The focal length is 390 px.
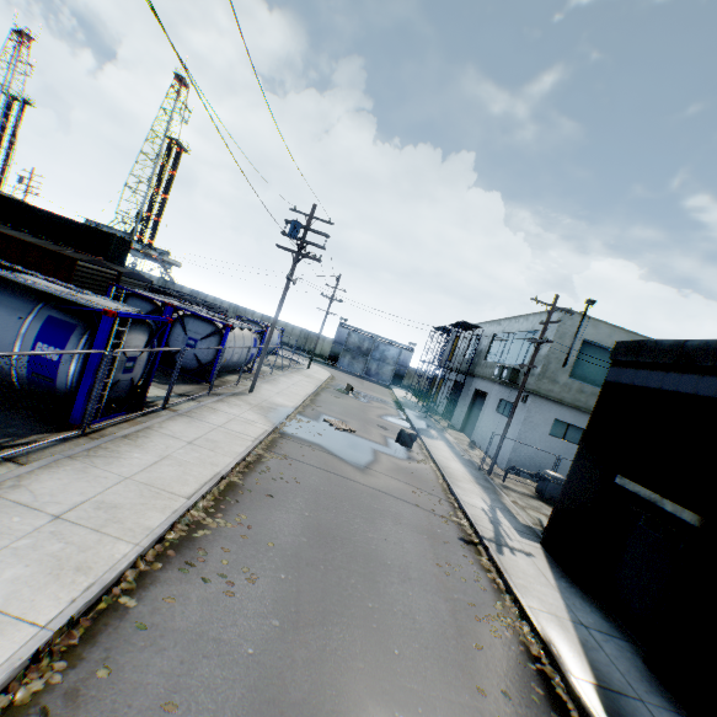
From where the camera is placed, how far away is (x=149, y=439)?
1043 centimetres

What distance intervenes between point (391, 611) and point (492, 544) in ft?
18.2

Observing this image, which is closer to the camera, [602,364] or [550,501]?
[550,501]

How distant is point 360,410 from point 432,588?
19.5 meters

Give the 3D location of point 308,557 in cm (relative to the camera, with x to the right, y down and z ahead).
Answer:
(-103, 411, 800)

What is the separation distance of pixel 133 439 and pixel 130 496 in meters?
2.88

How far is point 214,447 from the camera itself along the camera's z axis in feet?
37.7

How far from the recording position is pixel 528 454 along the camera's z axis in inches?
892

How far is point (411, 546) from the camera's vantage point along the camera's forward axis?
10.1 m

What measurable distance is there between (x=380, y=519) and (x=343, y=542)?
2.20m

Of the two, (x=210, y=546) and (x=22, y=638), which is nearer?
(x=22, y=638)

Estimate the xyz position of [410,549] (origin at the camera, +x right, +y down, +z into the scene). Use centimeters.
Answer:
(132, 488, 991)

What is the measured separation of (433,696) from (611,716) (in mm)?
3163

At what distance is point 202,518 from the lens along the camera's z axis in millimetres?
8044

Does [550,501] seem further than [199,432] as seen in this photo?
Yes

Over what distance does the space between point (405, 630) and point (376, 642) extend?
30.0 inches

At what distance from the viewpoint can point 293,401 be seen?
2166 centimetres

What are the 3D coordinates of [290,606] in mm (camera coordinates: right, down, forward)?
(-1119, 4144, 6462)

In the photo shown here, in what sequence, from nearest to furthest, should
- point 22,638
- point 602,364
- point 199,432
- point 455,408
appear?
point 22,638, point 199,432, point 602,364, point 455,408

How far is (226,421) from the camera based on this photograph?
14.2 m

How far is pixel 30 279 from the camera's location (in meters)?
10.1

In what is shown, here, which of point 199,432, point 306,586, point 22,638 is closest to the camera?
point 22,638

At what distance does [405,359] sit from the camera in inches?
2255
